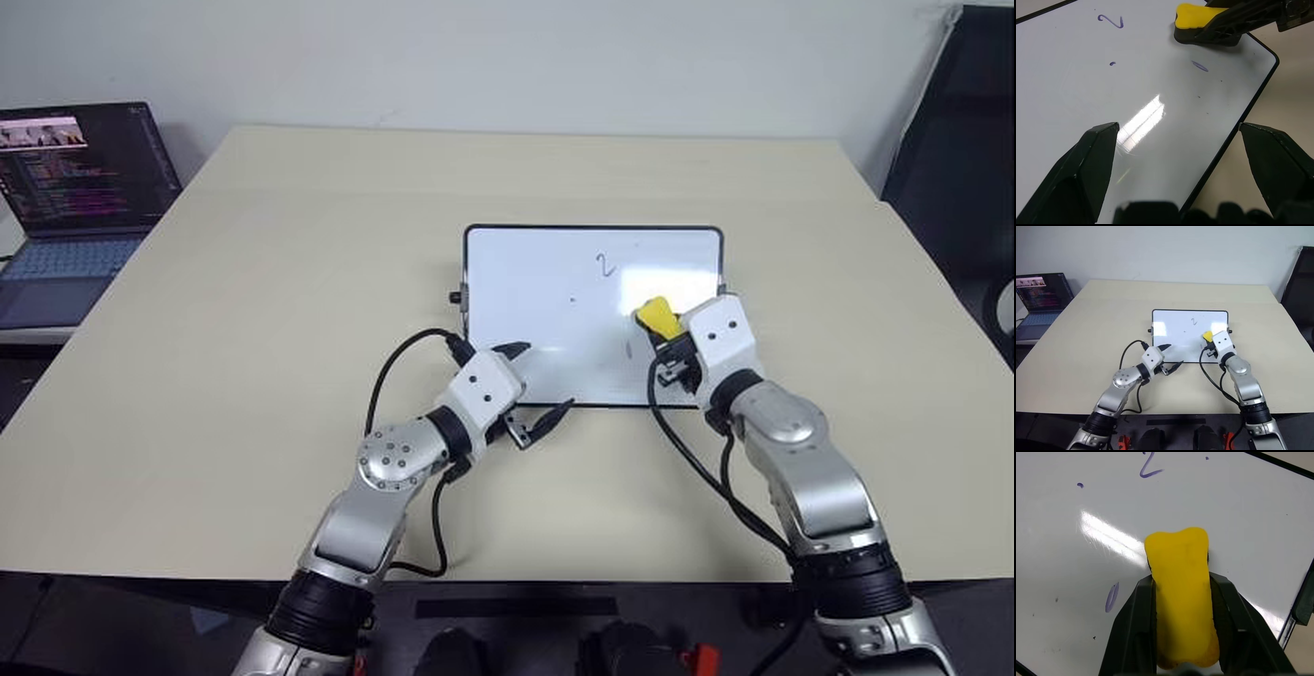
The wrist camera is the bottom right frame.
The eraser near (1183, 592) is how far from the camera (cm)? Answer in JSON. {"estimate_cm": 8.8}
Find the depth of the spot at (1172, 476). Use cm. Answer in JSON. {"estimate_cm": 13.4}
What is the depth value of the spot at (1190, 501) (cm)? Answer in JSON. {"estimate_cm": 12.9}
Compare the depth of the spot at (1271, 642) and the spot at (1086, 523). Which is farther? Answer in JSON. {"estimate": "spot at (1086, 523)"}
What's the depth of the spot at (1113, 562) in this frame (cm)? Answer in JSON. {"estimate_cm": 12.1}
How far from the camera would you say the spot at (1040, 582) is (cm)? Answer in JSON. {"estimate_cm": 11.8}
In this picture, how far from the camera is the spot at (1037, 610) (cm)? Answer in JSON. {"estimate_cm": 11.3}
Give an estimate of the distance between the spot at (1037, 610) and the eraser near (1183, 592). Use cm. Answer in JSON. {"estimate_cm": 9.2}
